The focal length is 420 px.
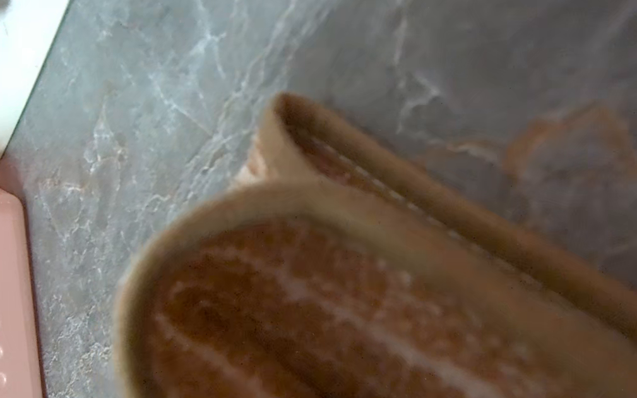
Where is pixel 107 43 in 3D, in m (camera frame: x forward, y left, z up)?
(0.142, 0.071, 0.049)

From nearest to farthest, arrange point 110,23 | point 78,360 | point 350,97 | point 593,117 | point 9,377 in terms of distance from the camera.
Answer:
point 593,117, point 350,97, point 110,23, point 78,360, point 9,377

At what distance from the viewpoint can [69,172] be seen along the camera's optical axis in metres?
0.175

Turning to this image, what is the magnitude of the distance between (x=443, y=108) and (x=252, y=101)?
47 millimetres

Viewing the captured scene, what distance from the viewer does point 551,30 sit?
0.065 m

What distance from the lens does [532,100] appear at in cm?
6.7

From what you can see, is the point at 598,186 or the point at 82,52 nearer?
the point at 598,186

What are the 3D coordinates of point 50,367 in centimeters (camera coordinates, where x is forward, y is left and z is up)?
(22.5, 15.0, -8.8)

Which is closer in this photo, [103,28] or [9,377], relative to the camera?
[103,28]

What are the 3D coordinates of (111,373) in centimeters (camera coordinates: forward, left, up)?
(17.6, 9.0, -7.0)

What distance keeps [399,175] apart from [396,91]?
0.049 feet

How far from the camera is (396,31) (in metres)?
0.079

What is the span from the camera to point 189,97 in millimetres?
119

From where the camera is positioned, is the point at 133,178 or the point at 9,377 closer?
the point at 133,178

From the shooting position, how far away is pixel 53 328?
0.214 m

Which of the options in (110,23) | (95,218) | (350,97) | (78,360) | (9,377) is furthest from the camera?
(9,377)

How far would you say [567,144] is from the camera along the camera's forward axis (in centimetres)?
6.5

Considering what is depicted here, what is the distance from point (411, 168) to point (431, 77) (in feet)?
0.049

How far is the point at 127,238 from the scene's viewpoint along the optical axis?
15.1 cm

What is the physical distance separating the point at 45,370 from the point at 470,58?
26.7 cm

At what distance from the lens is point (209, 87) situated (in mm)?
113

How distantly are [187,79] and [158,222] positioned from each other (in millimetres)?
46
